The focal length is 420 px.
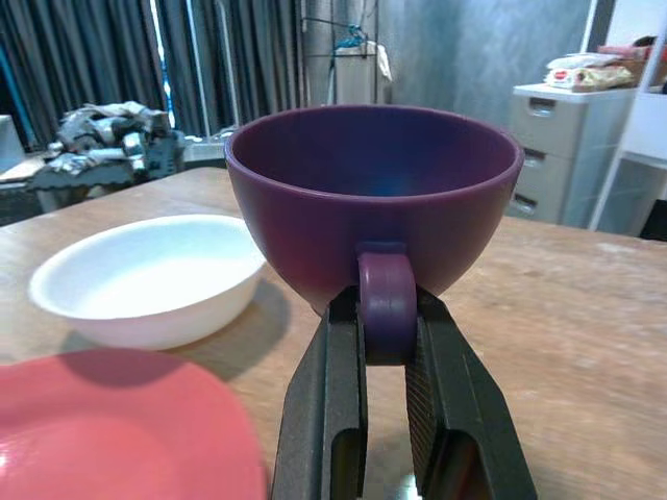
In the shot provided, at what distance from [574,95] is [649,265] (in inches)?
38.79

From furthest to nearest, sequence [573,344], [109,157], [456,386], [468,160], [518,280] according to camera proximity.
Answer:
[109,157] → [518,280] → [573,344] → [468,160] → [456,386]

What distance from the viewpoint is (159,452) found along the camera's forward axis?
202 mm

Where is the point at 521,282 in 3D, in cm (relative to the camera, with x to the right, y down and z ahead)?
(16.3, 3.3, 36.6)

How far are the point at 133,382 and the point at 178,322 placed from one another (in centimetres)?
4.3

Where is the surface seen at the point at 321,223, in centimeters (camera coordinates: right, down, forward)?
(-0.3, -0.5, 10.3)

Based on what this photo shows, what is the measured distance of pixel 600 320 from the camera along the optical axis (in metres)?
0.312

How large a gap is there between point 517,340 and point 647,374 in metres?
0.075

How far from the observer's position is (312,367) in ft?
0.248

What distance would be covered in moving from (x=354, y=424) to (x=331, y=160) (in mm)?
133

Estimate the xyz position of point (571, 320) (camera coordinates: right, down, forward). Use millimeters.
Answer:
(177, 56, 313)

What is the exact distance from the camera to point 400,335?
0.087m

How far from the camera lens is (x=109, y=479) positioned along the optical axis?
19.2 centimetres

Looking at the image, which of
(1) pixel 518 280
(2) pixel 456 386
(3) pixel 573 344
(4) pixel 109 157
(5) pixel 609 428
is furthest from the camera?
(4) pixel 109 157

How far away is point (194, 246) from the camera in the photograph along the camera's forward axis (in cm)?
36.2

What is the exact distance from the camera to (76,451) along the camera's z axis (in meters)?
0.205

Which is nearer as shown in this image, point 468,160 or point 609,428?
point 468,160

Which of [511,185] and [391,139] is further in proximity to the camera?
[391,139]

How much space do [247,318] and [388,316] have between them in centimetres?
24.1

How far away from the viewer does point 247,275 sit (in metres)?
0.287

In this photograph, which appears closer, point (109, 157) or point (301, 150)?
point (301, 150)

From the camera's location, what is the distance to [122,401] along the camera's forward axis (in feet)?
0.732

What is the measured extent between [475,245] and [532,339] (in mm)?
213
